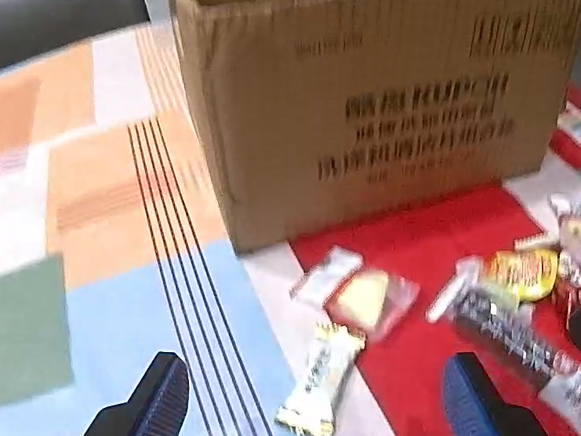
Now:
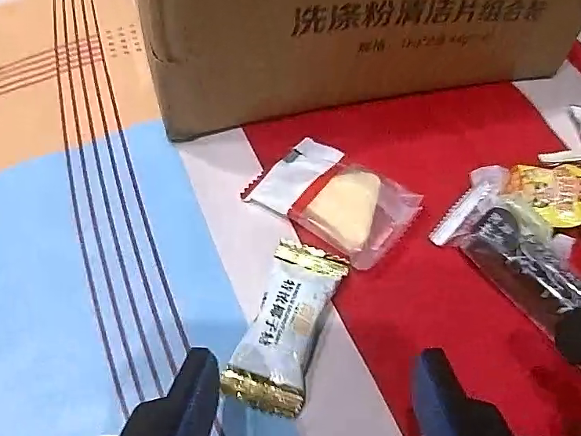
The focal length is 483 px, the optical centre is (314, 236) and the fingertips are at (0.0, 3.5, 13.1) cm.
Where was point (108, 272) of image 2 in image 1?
[198, 351]
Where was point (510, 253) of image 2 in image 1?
[484, 323]
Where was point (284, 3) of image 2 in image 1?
[309, 159]
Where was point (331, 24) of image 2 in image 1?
[345, 168]
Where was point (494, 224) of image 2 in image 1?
[471, 303]
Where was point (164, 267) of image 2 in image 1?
[237, 346]
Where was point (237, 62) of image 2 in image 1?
[281, 199]
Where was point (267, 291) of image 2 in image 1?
[308, 359]
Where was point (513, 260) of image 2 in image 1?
[486, 328]
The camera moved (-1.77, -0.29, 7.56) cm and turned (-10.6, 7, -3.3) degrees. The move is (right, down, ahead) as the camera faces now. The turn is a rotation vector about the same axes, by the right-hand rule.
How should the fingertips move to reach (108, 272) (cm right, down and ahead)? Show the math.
In image 1: (198, 351)
Lens distortion: too large to triangulate
Depth by eye ≈ 16.5 cm
Right of the camera ≈ -7.5 cm
Down from the camera ≈ 1.3 cm
From the fingertips = (right, down, depth) − fingertips = (-7.5, 1.3, 16.5) − (0.0, 3.5, 13.1) = (-7.5, -2.2, 3.4) cm
Between the fingers? no
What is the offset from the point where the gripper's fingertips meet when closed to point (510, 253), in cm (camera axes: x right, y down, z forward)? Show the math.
In image 1: (484, 323)
Lens distortion: large, but it mostly cancels out here
Without the rotation = (484, 323) rotated by (10.6, -7, 3.3) degrees = (415, 239)
Shift in x = 415 − 510 = -95 px
Pixels from centre = 415 − 314 = 101 px
Depth = (focal length × move right − pixels from centre × move ahead) ÷ shift = (483 × (-1.77) − 101 × 7.56) ÷ (-95) = (-854.91 − 763.56) ÷ (-95) = -1618.47 ÷ (-95) = 17.0 cm
Right of the camera ≈ 7.4 cm
Down from the camera ≈ 0.6 cm
From the fingertips = (right, down, depth) − fingertips = (7.4, 0.6, 17.0) − (0.0, 3.5, 13.1) = (7.4, -2.9, 3.9) cm
Between the fingers? no
